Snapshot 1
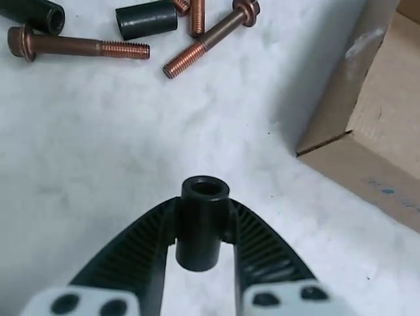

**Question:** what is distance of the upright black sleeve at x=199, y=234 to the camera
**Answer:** 11.8 centimeters.

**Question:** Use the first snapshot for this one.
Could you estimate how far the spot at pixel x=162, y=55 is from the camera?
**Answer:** 18.4 centimeters.

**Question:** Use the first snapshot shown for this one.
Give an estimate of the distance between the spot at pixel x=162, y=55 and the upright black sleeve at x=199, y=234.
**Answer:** 11.6 centimeters.

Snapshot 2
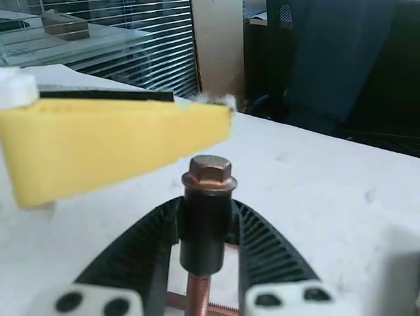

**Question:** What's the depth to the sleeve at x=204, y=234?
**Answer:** 12.2 centimeters.

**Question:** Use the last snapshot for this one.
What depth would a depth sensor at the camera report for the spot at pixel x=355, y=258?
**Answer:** 25.7 centimeters.

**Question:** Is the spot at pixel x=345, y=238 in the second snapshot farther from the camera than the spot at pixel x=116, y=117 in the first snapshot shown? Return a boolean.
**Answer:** True

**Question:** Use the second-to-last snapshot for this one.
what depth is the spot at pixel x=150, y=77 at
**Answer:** 18.0 centimeters.

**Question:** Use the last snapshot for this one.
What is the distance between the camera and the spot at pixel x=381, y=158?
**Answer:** 38.5 centimeters.

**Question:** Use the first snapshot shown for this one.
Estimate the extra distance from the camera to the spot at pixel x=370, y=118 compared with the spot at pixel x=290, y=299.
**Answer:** 12.2 centimeters.

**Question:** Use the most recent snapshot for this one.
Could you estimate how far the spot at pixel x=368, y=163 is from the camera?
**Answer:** 37.5 centimeters.

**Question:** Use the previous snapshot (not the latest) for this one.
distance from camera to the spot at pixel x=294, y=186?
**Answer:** 18.0 centimeters.

